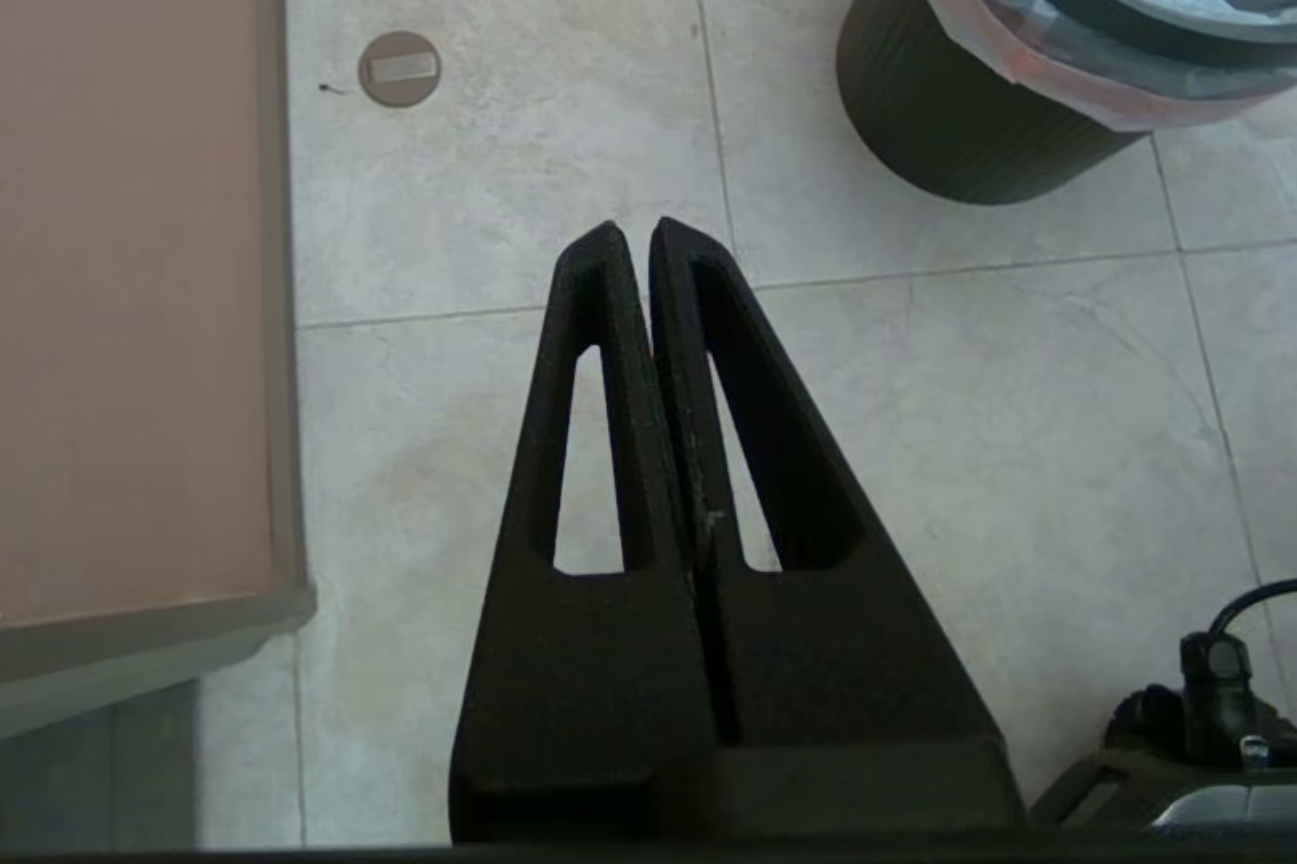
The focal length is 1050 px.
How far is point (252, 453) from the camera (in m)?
0.594
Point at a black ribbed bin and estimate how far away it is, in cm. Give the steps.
Location: (984, 142)
Endpoints: (845, 21), (1060, 184)
Span in the image = sqrt((1060 - 845)**2 + (184 - 21)**2) = 270 px
Real span ~ 17.1 cm
Distance from the camera = focal length * real span / span in the image = 1050 * 17.1 / 270 = 66.5 cm
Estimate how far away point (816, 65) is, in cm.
74.6
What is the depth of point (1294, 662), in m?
0.653
